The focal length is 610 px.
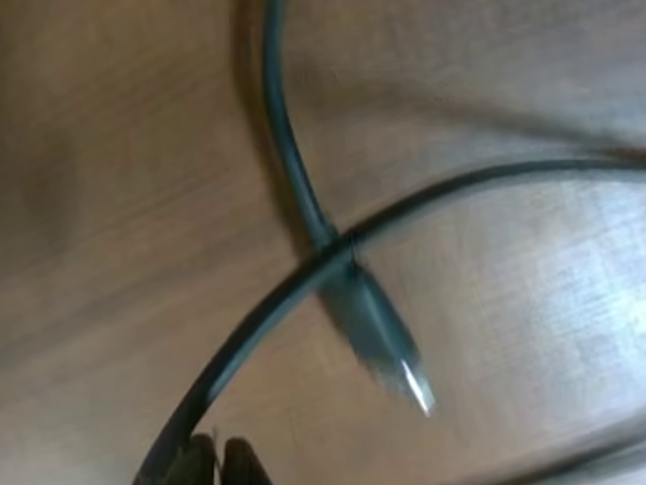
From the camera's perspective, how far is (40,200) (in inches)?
5.12

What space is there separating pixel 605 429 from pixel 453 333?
0.049m

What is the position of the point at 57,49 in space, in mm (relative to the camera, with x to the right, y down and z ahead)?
(-54, -40, 118)

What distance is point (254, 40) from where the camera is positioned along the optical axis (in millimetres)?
121

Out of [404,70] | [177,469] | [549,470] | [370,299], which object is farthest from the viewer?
[549,470]

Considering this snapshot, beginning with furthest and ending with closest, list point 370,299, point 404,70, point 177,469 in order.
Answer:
point 370,299 > point 404,70 > point 177,469

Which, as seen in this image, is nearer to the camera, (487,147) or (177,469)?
(177,469)

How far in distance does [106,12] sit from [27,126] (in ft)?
0.099

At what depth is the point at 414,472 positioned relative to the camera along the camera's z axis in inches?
6.59

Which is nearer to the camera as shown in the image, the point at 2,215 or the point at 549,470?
the point at 2,215

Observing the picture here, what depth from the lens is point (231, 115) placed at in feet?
0.413

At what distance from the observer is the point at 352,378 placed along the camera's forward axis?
154 millimetres

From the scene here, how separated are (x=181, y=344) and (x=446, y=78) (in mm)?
85

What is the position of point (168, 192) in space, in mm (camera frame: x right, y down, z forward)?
(-34, -11, 132)

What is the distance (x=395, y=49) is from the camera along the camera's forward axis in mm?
124

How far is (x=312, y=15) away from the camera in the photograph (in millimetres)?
120

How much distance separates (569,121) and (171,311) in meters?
0.095

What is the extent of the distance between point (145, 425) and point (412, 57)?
0.111 m

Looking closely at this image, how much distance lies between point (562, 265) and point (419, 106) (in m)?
0.050

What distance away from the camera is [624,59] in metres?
0.128

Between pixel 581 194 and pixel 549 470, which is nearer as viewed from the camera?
pixel 581 194

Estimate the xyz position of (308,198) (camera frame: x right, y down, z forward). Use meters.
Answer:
(-0.003, -0.010, 0.134)

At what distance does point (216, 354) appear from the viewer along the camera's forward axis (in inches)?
5.87
